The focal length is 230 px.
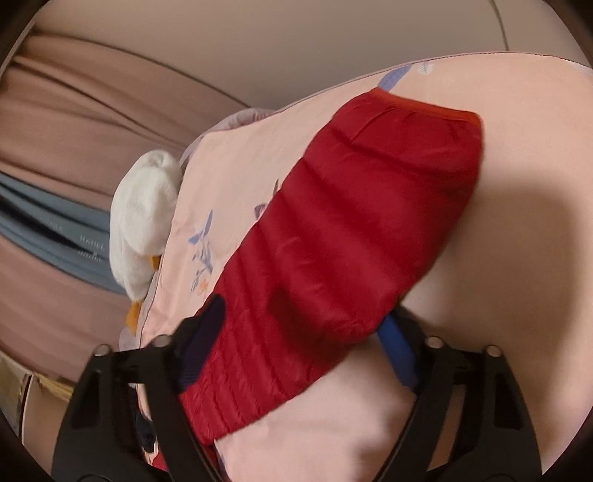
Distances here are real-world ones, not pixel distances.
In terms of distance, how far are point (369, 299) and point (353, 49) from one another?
731 millimetres

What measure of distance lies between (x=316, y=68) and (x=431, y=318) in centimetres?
86.9

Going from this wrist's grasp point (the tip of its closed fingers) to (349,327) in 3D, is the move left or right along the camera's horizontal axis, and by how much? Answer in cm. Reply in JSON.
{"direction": "right", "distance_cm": 2.2}

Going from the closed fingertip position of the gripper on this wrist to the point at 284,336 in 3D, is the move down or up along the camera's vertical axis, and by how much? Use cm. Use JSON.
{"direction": "down", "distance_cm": 2.1}

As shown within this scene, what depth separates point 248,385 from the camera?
5.07 inches

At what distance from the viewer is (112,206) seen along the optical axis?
0.508 meters

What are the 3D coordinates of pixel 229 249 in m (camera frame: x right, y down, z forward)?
(-0.080, 0.017, 0.260)

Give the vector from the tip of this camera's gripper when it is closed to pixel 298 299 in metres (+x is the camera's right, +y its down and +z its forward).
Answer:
(-0.001, -0.003, -0.011)

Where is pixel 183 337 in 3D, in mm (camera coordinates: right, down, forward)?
(-41, 37, 69)

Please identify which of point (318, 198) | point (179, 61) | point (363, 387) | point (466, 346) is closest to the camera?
point (466, 346)

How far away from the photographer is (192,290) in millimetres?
361

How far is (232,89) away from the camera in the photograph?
990 millimetres

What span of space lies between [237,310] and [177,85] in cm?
126.8

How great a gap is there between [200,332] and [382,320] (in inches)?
2.92

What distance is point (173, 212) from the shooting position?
533mm

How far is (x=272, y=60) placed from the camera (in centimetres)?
68.5

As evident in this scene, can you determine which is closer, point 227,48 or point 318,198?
point 318,198

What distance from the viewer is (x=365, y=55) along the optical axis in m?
0.511

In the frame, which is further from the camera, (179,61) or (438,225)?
(179,61)

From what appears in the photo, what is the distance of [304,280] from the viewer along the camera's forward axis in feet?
0.387

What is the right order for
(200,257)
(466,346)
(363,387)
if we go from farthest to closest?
1. (200,257)
2. (363,387)
3. (466,346)

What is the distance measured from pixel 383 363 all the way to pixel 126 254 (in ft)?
2.305

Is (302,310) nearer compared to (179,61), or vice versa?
(302,310)

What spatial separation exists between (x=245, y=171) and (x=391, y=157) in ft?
0.778

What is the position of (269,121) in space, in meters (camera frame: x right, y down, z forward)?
(-0.039, -0.161, 0.292)

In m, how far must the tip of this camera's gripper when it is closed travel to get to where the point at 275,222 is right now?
0.056

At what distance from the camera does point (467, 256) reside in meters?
0.076
